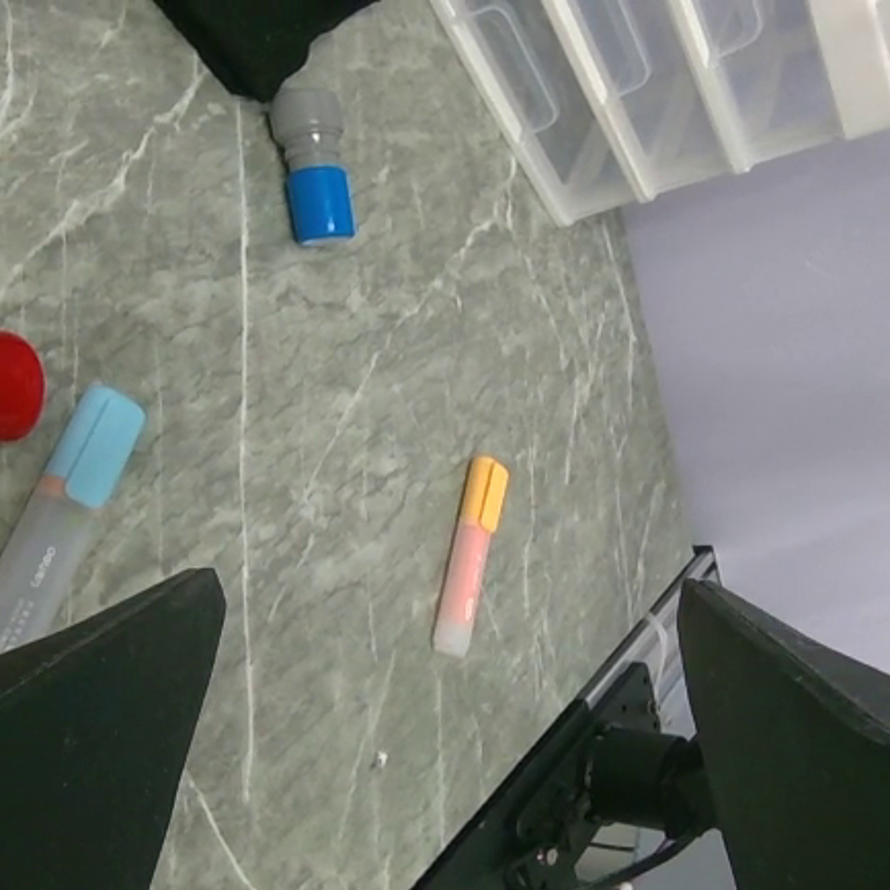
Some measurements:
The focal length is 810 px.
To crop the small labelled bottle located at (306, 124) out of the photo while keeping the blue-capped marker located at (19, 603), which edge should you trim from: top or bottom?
Top.
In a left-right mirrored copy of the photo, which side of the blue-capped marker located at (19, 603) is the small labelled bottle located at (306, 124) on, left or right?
Left.
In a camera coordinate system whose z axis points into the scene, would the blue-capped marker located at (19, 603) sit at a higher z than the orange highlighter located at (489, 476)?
No.
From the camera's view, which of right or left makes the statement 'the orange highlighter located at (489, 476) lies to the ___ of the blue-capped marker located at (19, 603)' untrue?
Left.
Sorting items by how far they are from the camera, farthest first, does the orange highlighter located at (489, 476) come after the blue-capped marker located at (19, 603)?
No.
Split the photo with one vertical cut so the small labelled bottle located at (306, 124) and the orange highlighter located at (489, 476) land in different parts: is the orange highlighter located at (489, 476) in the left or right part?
Right.
